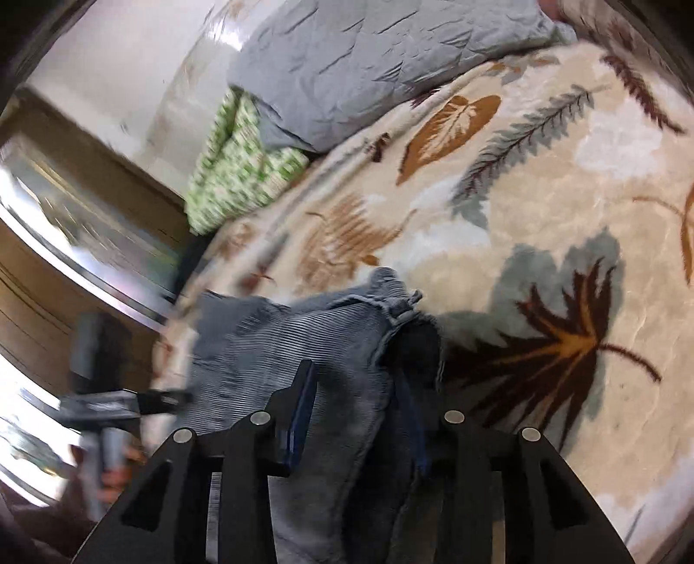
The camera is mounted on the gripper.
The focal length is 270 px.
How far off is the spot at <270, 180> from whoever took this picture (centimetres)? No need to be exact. 49
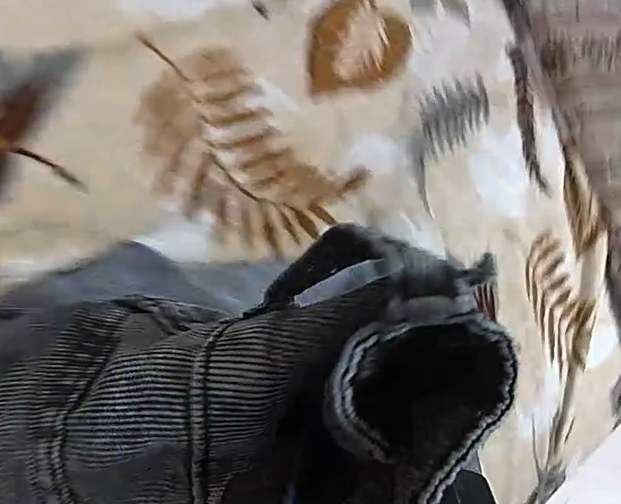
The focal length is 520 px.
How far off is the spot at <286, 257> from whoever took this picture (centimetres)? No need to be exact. 30
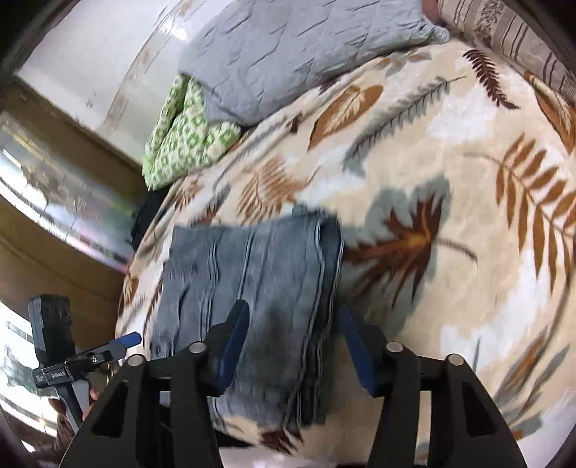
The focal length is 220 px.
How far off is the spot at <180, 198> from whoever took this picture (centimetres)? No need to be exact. 58
